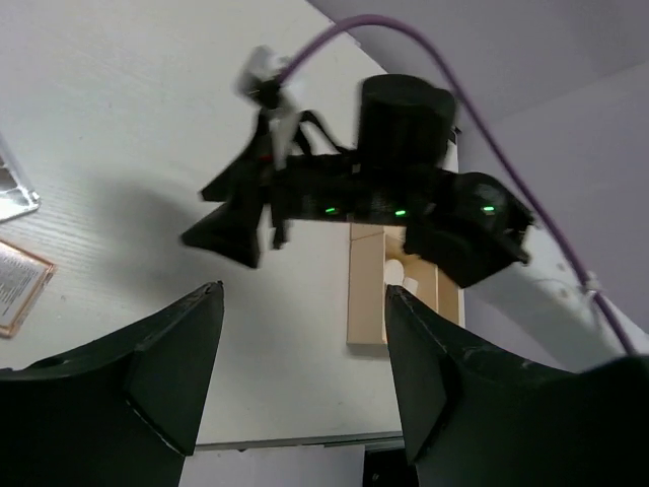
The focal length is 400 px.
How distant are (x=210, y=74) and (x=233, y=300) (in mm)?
299

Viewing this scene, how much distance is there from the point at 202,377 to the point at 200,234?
0.24 meters

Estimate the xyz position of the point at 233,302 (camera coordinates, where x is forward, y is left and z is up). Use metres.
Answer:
(0.492, 0.102, -0.068)

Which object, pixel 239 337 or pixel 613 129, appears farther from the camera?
pixel 613 129

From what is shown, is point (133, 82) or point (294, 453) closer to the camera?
point (133, 82)

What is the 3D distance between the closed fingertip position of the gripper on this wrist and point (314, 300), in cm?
44.0

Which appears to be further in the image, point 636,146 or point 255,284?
point 636,146

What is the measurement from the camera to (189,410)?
11.2 centimetres

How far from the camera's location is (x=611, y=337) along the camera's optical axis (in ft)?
0.98

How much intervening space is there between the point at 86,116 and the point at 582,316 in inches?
19.33

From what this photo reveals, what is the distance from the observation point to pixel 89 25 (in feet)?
1.40

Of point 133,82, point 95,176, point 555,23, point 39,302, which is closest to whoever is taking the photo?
point 39,302

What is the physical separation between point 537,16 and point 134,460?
911mm

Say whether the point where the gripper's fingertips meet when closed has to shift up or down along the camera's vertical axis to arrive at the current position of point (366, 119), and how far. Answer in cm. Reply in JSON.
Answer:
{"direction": "up", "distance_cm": 10.7}

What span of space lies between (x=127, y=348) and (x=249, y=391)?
0.43m

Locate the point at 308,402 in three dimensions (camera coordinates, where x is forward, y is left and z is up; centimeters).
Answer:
(54.5, 1.1, -21.3)

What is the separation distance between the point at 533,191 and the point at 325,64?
55.4 cm

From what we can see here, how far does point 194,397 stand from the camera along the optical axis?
0.12 meters

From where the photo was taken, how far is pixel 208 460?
0.43 metres

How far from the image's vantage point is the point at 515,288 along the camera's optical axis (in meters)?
0.30

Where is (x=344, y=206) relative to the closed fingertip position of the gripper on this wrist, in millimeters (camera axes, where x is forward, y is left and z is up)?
(175, -28, 50)

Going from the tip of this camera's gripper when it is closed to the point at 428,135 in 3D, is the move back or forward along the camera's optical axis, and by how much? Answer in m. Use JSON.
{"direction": "forward", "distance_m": 0.124}

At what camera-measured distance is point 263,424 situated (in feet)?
1.61

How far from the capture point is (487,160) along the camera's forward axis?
1.00 metres

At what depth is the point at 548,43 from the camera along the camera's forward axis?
2.548ft

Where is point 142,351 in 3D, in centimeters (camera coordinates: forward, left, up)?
(8.4, 3.7, -2.2)

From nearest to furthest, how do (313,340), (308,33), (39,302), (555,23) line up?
(39,302) → (313,340) → (308,33) → (555,23)
